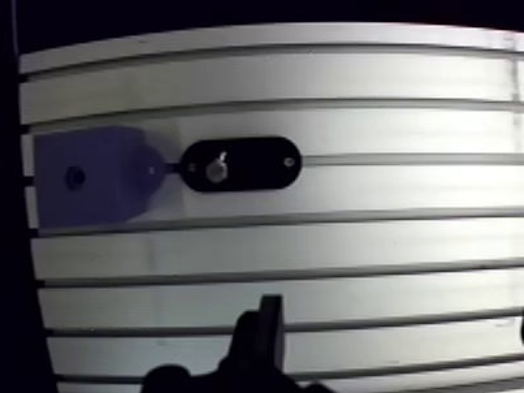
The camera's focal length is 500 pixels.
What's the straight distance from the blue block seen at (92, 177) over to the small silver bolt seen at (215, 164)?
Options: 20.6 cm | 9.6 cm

9.6 cm

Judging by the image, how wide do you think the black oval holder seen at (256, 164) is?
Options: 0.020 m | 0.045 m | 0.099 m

0.045 m

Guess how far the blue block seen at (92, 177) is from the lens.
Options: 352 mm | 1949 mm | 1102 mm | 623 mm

352 mm

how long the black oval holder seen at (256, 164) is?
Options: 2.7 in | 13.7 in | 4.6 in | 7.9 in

4.6 in

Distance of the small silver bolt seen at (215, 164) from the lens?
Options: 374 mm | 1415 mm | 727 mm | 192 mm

374 mm

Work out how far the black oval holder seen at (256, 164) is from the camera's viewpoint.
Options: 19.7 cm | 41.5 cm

41.5 cm

